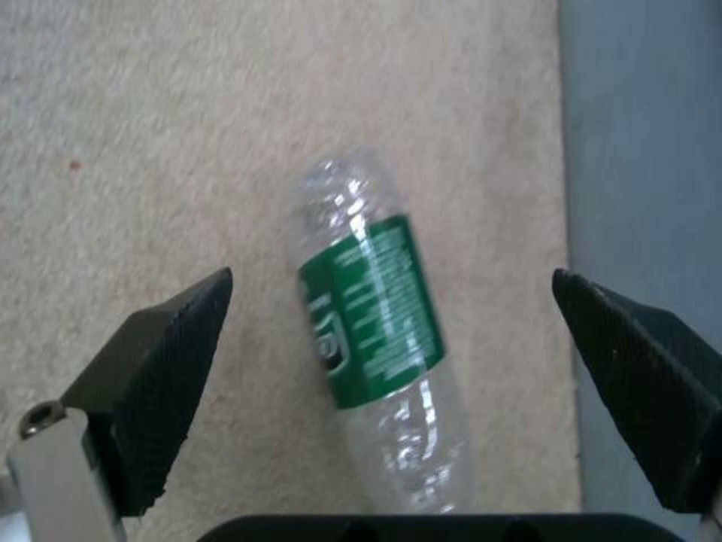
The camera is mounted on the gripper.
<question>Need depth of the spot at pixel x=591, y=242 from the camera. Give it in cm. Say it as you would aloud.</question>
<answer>Thirty-four centimetres.</answer>
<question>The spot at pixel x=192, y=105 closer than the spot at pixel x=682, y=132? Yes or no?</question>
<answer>Yes.</answer>
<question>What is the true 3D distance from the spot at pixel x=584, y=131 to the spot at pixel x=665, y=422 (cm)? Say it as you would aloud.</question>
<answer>Thirty-six centimetres.</answer>
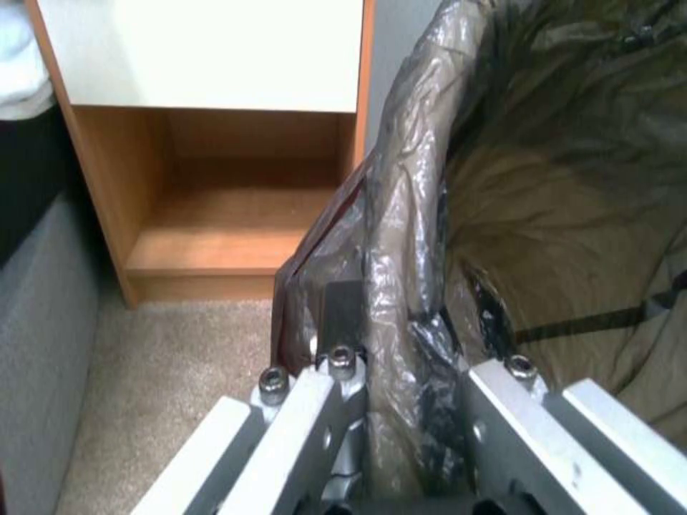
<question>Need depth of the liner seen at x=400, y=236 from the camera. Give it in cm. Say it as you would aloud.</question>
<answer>Eleven centimetres.</answer>
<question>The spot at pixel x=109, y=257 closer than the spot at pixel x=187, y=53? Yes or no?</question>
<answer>No.</answer>
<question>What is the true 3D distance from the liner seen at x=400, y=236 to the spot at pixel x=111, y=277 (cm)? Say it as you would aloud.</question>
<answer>Seventy centimetres.</answer>
